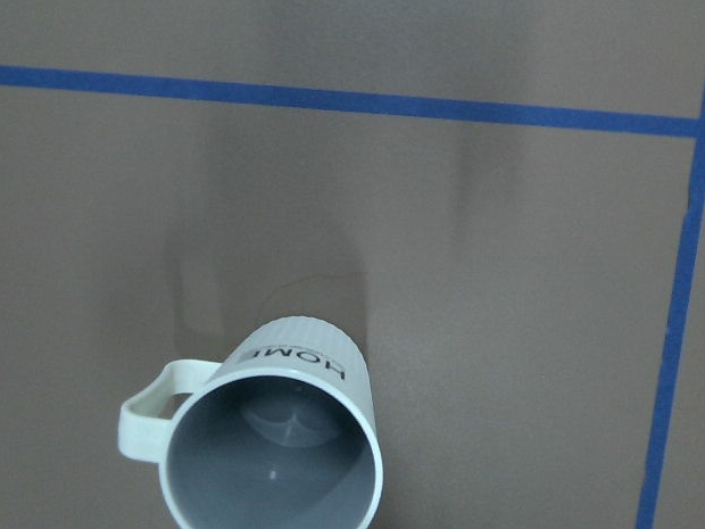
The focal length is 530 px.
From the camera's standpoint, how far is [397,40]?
0.268 metres

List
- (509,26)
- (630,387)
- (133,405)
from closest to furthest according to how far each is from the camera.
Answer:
(133,405) < (509,26) < (630,387)

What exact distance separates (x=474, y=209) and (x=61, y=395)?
25.2 cm

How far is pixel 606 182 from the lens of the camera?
0.902 feet

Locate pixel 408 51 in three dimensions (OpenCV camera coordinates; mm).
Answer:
(29, -109, 269)

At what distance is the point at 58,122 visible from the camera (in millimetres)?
278

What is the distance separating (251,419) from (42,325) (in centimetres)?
12.7

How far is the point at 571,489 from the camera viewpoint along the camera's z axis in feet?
0.977

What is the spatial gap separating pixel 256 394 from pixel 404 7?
21.8 cm

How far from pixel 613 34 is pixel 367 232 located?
16.0cm

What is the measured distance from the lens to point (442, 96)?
0.271m

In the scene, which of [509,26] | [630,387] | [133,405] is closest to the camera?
[133,405]

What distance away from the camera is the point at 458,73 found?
0.885 ft

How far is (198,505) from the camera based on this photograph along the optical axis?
21.4 centimetres

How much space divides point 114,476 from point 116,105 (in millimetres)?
208

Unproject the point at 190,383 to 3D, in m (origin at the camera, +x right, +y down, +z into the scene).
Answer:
(-0.085, 0.063, 0.277)

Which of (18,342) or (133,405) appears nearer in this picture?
(133,405)

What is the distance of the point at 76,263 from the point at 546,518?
0.982 feet

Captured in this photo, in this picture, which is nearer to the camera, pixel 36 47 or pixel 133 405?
pixel 133 405

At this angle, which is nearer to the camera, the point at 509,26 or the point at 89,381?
the point at 509,26

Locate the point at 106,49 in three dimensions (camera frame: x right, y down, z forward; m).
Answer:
(-0.128, -0.112, 0.272)

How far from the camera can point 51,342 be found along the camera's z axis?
294 mm

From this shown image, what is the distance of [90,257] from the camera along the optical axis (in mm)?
287
